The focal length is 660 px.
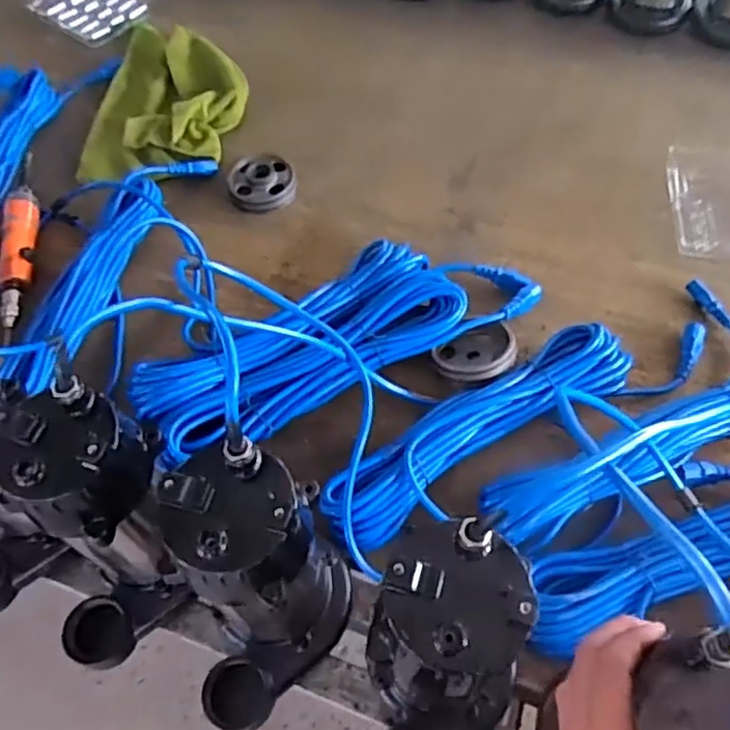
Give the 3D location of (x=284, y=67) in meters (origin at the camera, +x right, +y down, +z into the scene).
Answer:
(-0.135, -0.497, 1.110)

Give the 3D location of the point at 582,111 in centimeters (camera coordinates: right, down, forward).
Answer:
(29.6, -34.5, 90.3)

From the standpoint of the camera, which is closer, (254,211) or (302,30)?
(254,211)

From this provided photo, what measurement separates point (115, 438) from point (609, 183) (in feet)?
2.34

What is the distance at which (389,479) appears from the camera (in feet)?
2.01

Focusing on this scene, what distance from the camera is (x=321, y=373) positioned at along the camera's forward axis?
2.292ft

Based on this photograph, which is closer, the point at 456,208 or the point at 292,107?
the point at 456,208

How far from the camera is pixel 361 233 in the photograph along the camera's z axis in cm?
86.3

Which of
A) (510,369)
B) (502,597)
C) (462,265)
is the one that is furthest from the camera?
(462,265)

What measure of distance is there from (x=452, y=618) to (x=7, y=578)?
0.45m

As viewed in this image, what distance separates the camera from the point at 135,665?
1.33 meters

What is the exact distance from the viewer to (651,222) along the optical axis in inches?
33.28

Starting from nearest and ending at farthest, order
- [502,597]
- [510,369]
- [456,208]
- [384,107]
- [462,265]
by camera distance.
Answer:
[502,597] → [510,369] → [462,265] → [456,208] → [384,107]

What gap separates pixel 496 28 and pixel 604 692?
1001mm

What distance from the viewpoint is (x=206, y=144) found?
36.98 inches

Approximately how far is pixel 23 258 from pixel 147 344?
0.20m

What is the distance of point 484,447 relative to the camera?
65.6 cm

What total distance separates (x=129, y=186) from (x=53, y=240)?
131 mm

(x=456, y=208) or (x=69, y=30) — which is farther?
(x=69, y=30)

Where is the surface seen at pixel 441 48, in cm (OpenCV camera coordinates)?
(12.2, -50.6, 106.0)

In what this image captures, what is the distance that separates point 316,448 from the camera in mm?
737

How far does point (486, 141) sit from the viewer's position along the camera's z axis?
0.92 meters

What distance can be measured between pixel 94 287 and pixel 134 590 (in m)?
0.36
